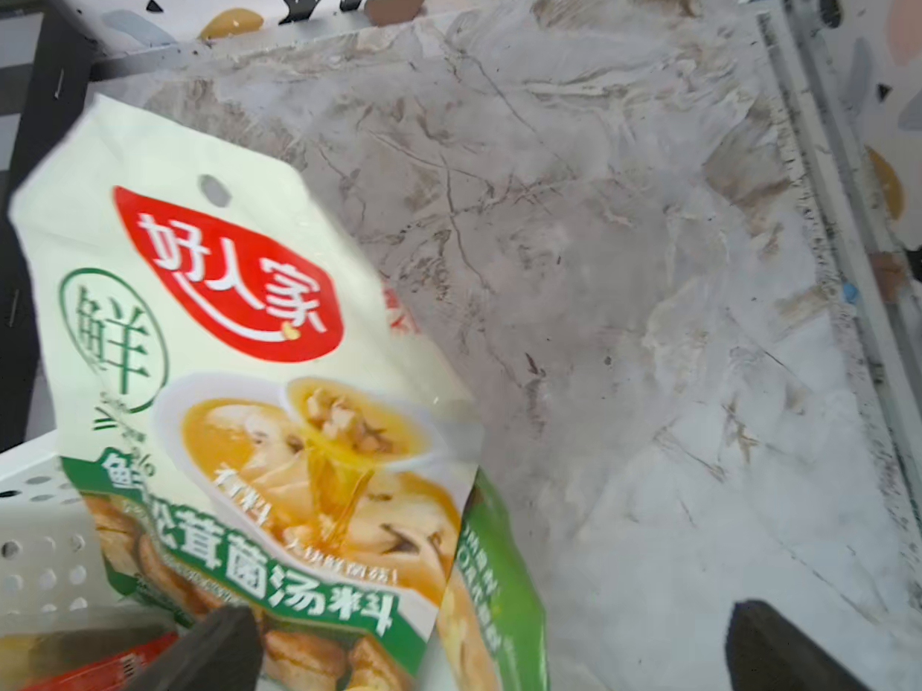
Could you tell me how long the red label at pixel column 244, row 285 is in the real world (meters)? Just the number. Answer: 0.08
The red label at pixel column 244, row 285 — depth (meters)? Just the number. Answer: 0.15
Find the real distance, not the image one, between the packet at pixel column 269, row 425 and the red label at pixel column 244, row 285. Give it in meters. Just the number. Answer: 0.05
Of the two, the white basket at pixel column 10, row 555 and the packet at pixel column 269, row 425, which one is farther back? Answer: white basket
